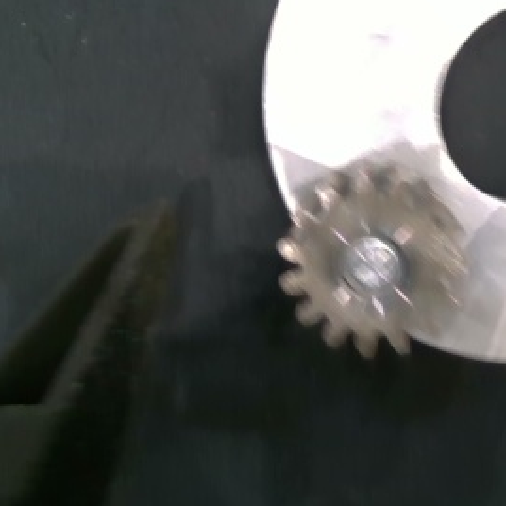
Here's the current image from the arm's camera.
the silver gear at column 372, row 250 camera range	14.7cm.
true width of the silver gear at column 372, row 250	4.6cm.
